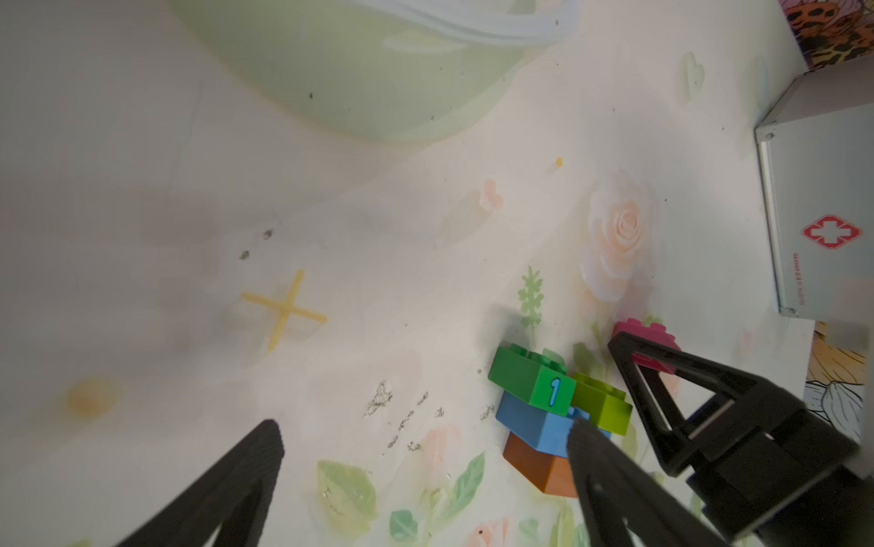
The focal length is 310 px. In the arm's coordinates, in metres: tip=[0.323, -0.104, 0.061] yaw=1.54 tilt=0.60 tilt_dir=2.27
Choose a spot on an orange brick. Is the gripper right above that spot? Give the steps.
Orange brick: pixel (534, 466)
Spot straight below the gripper: (373, 368)
Error right in the picture ≈ 0.086 m
Error up in the picture ≈ -0.062 m
Picture right, in the arm's axes = (cos(yaw), sin(yaw)) = (cos(1.54), sin(1.54)) = (0.031, 1.000)
Picture up, in the arm's axes = (-sin(yaw), cos(yaw)) = (-1.000, 0.031)
Move = error right · picture right + error up · picture up = 0.086 · (0.031, 1.000) + (-0.062) · (-1.000, 0.031) = (0.065, 0.084) m
Target = tip + move = (0.323, -0.104) + (0.065, 0.084) = (0.388, -0.020) m
Length of the move = √(0.065² + 0.084²) = 0.106 m
Lined up (within 0.02 m)? 0.106 ≥ 0.02, so no
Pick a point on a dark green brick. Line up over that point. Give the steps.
Dark green brick: pixel (520, 378)
Spot straight below the gripper: (373, 368)
Error right in the picture ≈ 0.074 m
Error up in the picture ≈ -0.013 m
Picture right, in the arm's axes = (cos(yaw), sin(yaw)) = (cos(1.54), sin(1.54)) = (0.031, 1.000)
Picture up, in the arm's axes = (-sin(yaw), cos(yaw)) = (-1.000, 0.031)
Move = error right · picture right + error up · picture up = 0.074 · (0.031, 1.000) + (-0.013) · (-1.000, 0.031) = (0.015, 0.074) m
Target = tip + move = (0.323, -0.104) + (0.015, 0.074) = (0.338, -0.030) m
Length of the move = √(0.015² + 0.074²) = 0.076 m
Lined up already (within 0.02 m)? 0.076 ≥ 0.02, so no
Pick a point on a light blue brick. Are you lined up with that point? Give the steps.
Light blue brick: pixel (534, 425)
Spot straight below the gripper: (373, 368)
Error right in the picture ≈ 0.081 m
Error up in the picture ≈ -0.037 m
Picture right, in the arm's axes = (cos(yaw), sin(yaw)) = (cos(1.54), sin(1.54)) = (0.031, 1.000)
Picture up, in the arm's axes = (-sin(yaw), cos(yaw)) = (-1.000, 0.031)
Move = error right · picture right + error up · picture up = 0.081 · (0.031, 1.000) + (-0.037) · (-1.000, 0.031) = (0.040, 0.080) m
Target = tip + move = (0.323, -0.104) + (0.040, 0.080) = (0.363, -0.024) m
Length of the move = √(0.040² + 0.080²) = 0.089 m
Lined up (within 0.02 m)? 0.089 ≥ 0.02, so no
